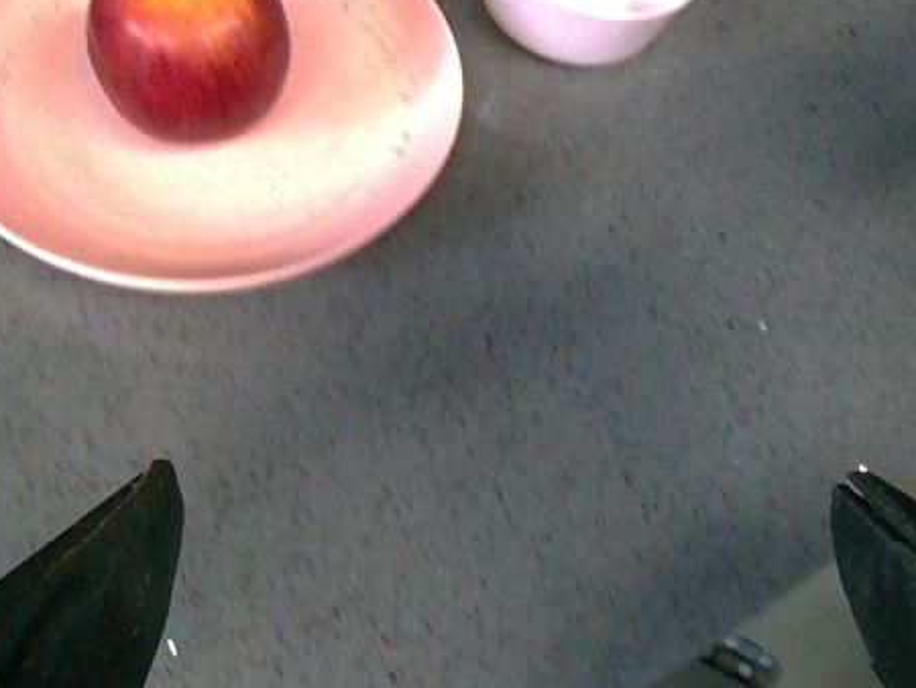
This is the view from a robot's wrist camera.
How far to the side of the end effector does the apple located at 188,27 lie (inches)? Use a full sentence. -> The off-center distance of the apple located at 188,27 from the gripper centerline is 3.8 in left.
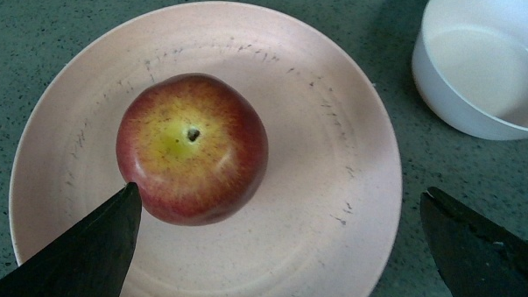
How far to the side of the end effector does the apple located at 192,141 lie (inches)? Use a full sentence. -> The off-center distance of the apple located at 192,141 from the gripper centerline is 1.3 in left.
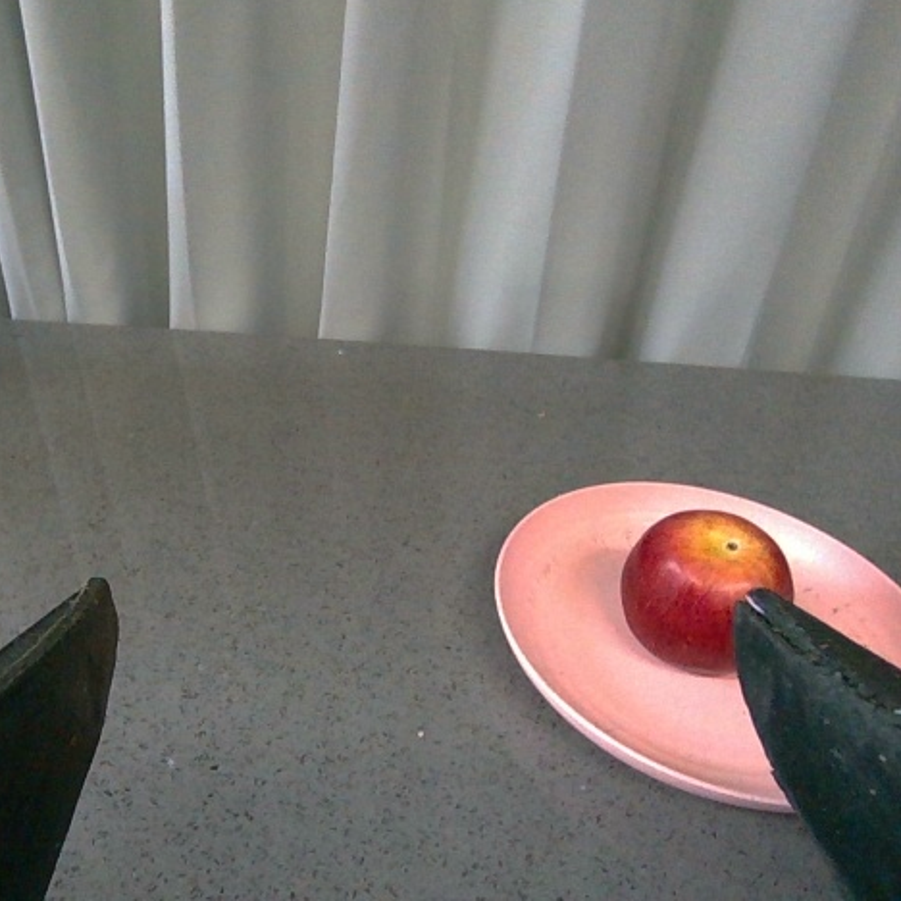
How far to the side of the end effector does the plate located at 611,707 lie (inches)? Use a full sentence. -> The off-center distance of the plate located at 611,707 from the gripper centerline is 4.8 in right.
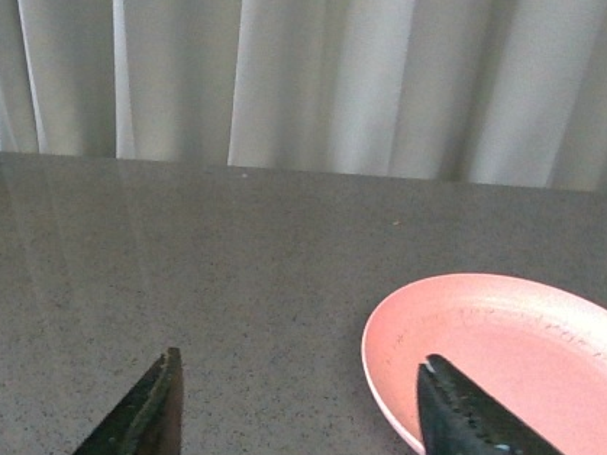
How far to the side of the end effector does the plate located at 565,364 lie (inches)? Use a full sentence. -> The off-center distance of the plate located at 565,364 from the gripper centerline is 9.4 in right.
